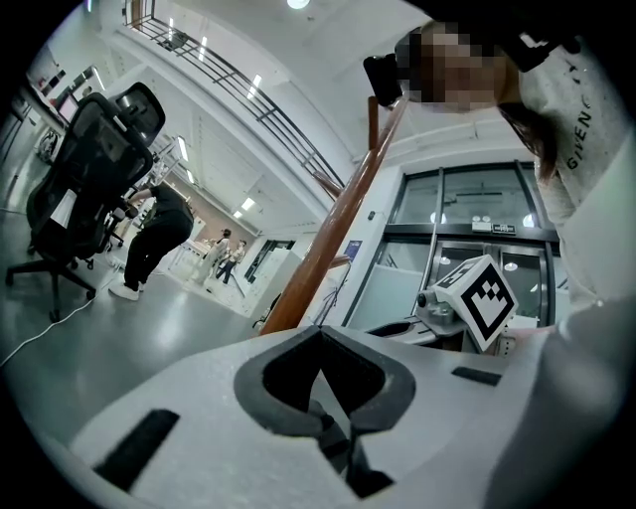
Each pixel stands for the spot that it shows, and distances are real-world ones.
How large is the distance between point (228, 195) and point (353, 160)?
412.6cm

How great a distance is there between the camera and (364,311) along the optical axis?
91.43 inches

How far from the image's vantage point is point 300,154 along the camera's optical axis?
2.914m

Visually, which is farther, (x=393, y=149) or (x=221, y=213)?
(x=221, y=213)

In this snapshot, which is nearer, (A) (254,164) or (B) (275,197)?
(A) (254,164)

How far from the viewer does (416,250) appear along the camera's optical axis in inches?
89.66

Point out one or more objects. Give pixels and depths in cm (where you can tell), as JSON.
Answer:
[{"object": "dark strap", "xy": [342, 452]}, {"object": "pole", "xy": [338, 230], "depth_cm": 16.8}]

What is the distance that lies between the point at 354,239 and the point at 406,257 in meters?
1.033

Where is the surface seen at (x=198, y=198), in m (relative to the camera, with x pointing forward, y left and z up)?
(4.662, 4.626, 2.102)

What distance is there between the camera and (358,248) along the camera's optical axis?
8.834 ft

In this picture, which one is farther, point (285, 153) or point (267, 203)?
point (267, 203)

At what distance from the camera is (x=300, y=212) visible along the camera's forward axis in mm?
3514

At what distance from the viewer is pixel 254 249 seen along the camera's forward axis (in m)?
5.751

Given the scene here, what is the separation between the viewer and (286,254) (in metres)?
3.090

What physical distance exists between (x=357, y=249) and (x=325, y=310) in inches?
55.08

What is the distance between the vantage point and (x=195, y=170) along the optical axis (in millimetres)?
3732

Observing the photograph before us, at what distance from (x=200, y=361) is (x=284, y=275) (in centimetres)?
303.6

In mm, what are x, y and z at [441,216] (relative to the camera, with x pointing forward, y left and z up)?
(2239, -2230, 669)
